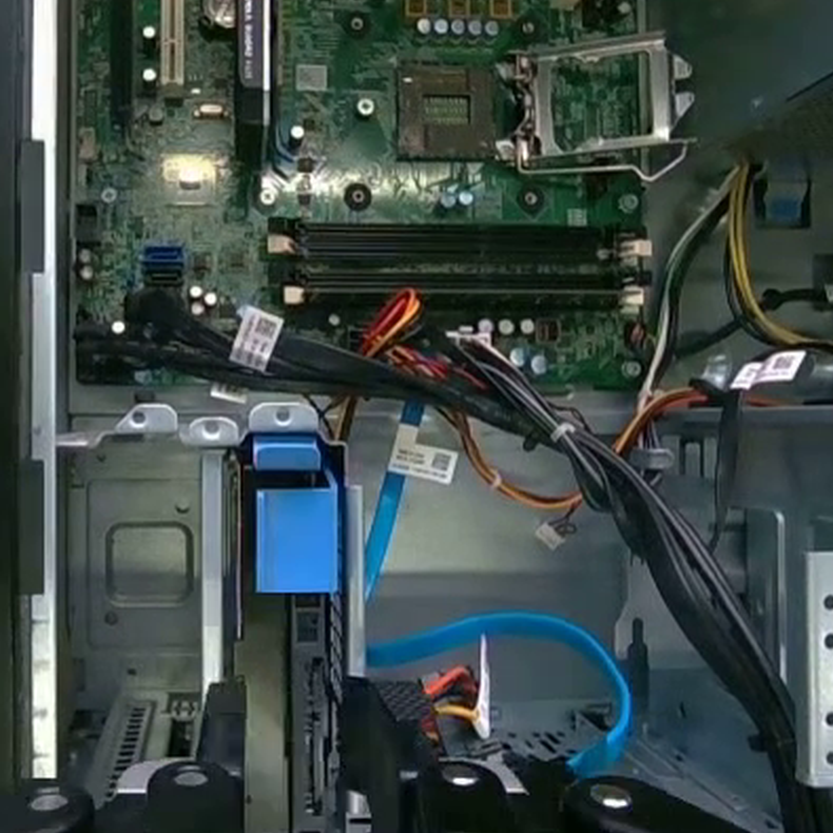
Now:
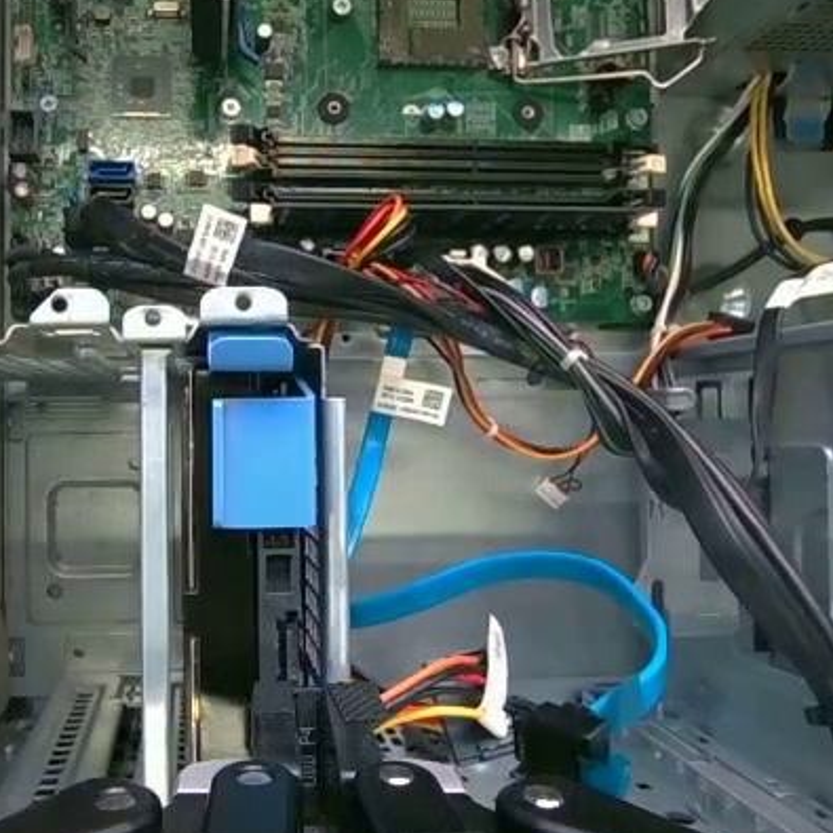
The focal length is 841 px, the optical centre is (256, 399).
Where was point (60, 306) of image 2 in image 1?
[138, 419]
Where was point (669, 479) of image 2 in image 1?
[641, 539]
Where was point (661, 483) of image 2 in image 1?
[634, 541]
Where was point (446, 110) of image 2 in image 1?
[457, 199]
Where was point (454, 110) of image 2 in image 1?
[464, 199]
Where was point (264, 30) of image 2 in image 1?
[297, 131]
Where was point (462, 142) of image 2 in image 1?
[472, 226]
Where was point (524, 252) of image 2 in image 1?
[525, 325]
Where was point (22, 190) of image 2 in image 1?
[87, 273]
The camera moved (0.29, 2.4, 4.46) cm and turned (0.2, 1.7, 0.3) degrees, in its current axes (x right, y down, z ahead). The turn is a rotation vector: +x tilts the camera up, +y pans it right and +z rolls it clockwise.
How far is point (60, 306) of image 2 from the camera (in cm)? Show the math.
Match in image 1: (138, 419)
Lens distortion: small
Without the rotation = (138, 419) rotated by (-0.2, -1.7, -0.3) degrees = (113, 423)
Parallax in y = 423 − 306 = 117 px
Pixels from centre = 423 − 399 = 24 px
Depth = (focal length × move down − pixels from centre × move ahead) / parallax = (841 × 2.4 − 24 × 4.46) / 117 = (2018.4 − 107.04) / 117 = 1911.36 / 117 = 16.3 cm
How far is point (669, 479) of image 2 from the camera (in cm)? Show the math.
Match in image 1: (641, 539)
Lens distortion: small
Without the rotation = (641, 539) rotated by (-0.2, -1.7, -0.3) degrees = (612, 538)
Parallax in y = 538 − 479 = 59 px
Pixels from centre = 538 − 399 = 139 px
Depth = (focal length × move down − pixels from centre × move ahead) / parallax = (841 × 2.4 − 139 × 4.46) / 59 = (2018.4 − 619.94) / 59 = 1398.46 / 59 = 23.7 cm
